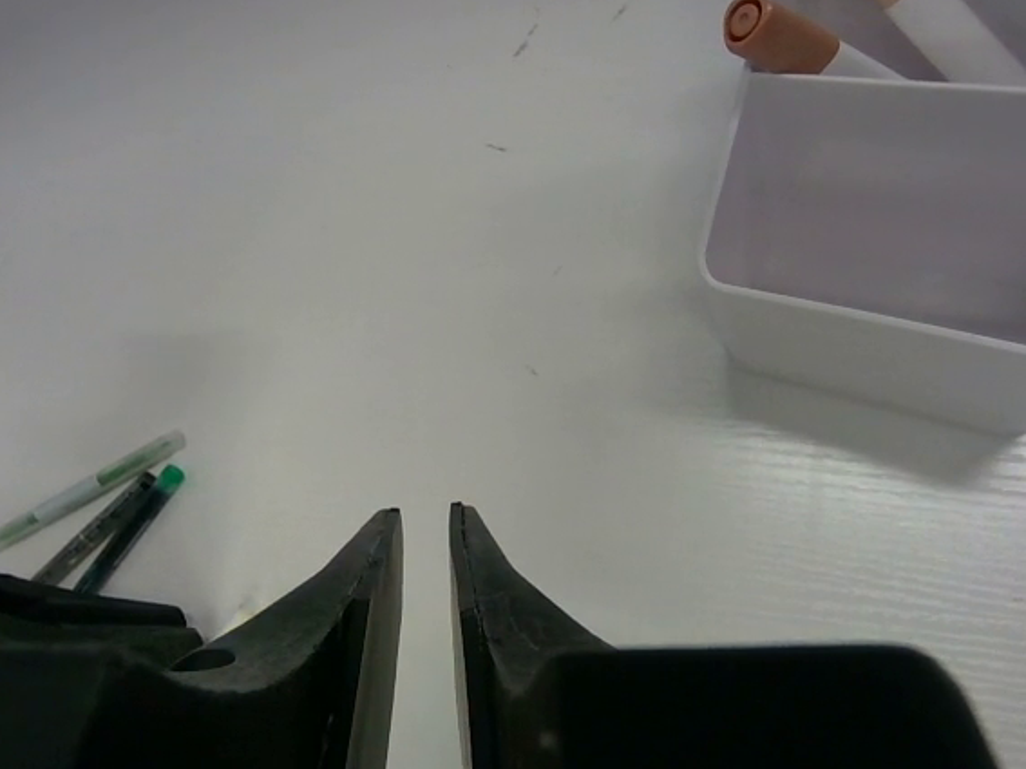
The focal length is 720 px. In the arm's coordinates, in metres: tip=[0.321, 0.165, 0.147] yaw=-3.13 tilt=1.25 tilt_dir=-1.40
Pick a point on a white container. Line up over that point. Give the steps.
White container: pixel (864, 261)
Where the gripper would land: (588, 588)
Offset right in the image ≈ 0.102 m
Offset up in the image ≈ 0.089 m
Image right, in the arm's axes = (cos(yaw), sin(yaw)) = (cos(-3.13), sin(-3.13)) = (-1.000, -0.012)
Image up, in the arm's axes = (-sin(yaw), cos(yaw)) = (0.012, -1.000)
Move = offset right × image right + offset up × image up = 0.102 × (-1.000, -0.012) + 0.089 × (0.012, -1.000) = (-0.101, -0.090) m
New position = tip + move = (0.321, 0.165) + (-0.101, -0.090) = (0.220, 0.075) m
Length of the move = √((-0.101)² + (-0.090)²) = 0.135 m
Already lined up (within 0.02 m)? 0.135 ≥ 0.02, so no
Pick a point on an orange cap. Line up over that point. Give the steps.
Orange cap: pixel (775, 37)
Where the gripper would land: (588, 588)
Offset right in the image ≈ 0.084 m
Offset up in the image ≈ 0.106 m
Image right, in the arm's axes = (cos(yaw), sin(yaw)) = (cos(-3.13), sin(-3.13)) = (-1.000, -0.012)
Image up, in the arm's axes = (-sin(yaw), cos(yaw)) = (0.012, -1.000)
Move = offset right × image right + offset up × image up = 0.084 × (-1.000, -0.012) + 0.106 × (0.012, -1.000) = (-0.083, -0.107) m
New position = tip + move = (0.321, 0.165) + (-0.083, -0.107) = (0.238, 0.058) m
Length of the move = √((-0.083)² + (-0.107)²) = 0.135 m
Already lined up (within 0.02 m)? 0.135 ≥ 0.02, so no
